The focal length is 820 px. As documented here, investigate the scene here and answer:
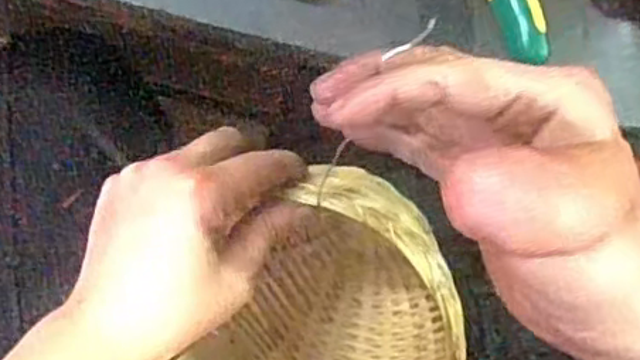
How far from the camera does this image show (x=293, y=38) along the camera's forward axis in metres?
0.373

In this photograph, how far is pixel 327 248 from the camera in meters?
0.488

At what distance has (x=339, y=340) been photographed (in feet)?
1.572

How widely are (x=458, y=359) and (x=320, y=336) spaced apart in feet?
0.339

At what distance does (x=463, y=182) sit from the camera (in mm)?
254

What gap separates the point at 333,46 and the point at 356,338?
18.6cm

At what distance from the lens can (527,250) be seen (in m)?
0.250

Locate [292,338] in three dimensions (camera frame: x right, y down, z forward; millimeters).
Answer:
(-17, 91, 470)

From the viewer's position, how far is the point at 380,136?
343mm

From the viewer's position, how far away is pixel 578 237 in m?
0.249

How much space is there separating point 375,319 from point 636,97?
0.598ft

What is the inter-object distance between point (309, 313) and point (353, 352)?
0.108ft

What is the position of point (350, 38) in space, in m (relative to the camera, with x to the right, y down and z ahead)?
(0.012, -0.063, 0.375)

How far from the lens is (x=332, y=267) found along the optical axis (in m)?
0.489

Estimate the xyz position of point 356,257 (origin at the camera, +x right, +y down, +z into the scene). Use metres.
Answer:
(0.020, 0.046, 0.494)

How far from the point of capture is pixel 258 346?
459 millimetres
